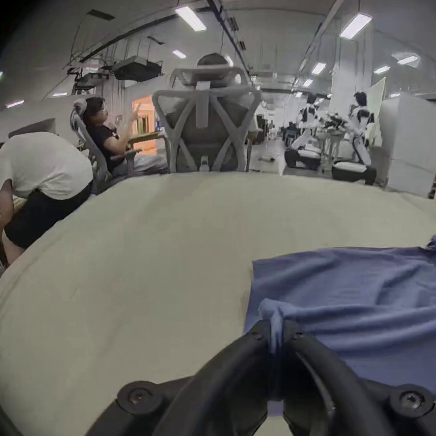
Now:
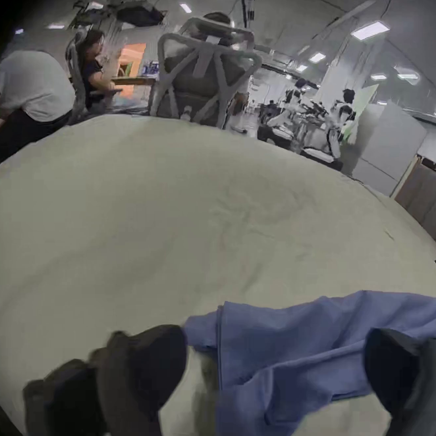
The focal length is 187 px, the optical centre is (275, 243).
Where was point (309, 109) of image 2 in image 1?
[327, 122]
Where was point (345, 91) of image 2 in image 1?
[356, 94]
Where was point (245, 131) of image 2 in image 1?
[272, 159]
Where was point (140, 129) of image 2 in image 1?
[160, 192]
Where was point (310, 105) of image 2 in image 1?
[327, 118]
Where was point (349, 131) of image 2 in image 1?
[373, 134]
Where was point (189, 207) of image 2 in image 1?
[208, 308]
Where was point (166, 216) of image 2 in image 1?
[184, 325]
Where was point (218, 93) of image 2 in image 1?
[230, 136]
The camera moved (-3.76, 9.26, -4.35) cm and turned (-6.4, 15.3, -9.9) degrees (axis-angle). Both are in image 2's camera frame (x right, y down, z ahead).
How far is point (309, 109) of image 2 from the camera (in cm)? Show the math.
Same point in image 1: (327, 122)
Lens distortion: too large to triangulate
Estimated depth ≈ 263.8 cm
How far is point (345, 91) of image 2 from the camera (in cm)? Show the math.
Same point in image 1: (356, 94)
Lens distortion: too large to triangulate
Estimated depth ≈ 215.0 cm
